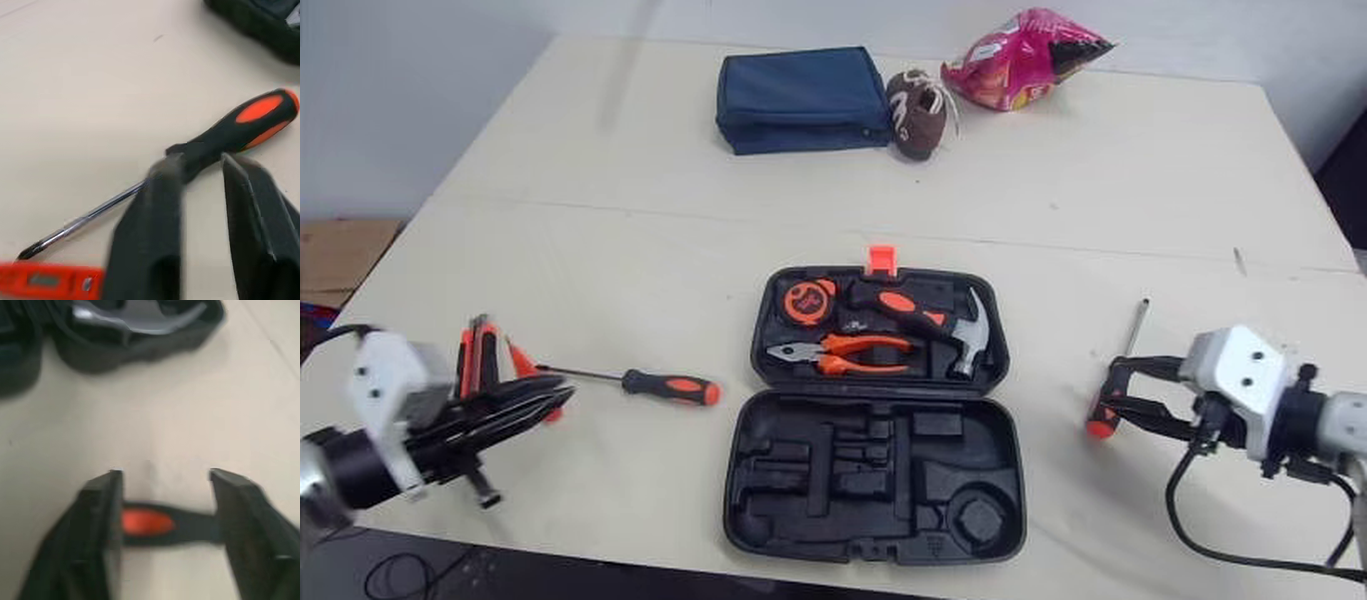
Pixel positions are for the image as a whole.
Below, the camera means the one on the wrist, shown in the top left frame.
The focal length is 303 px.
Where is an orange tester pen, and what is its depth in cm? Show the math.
Pixel: (25, 279)
Edges: (20, 298), (22, 262)
Apparent span = √((22 - 20)² + (298 - 262)²) = 36 px
True span ≈ 1.9 cm
Distance = focal length · true span / apparent span = 303 · 1.9 / 36 = 16.0 cm
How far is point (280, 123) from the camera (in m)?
0.191
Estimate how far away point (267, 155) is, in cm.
19.8
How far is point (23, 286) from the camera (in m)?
0.158
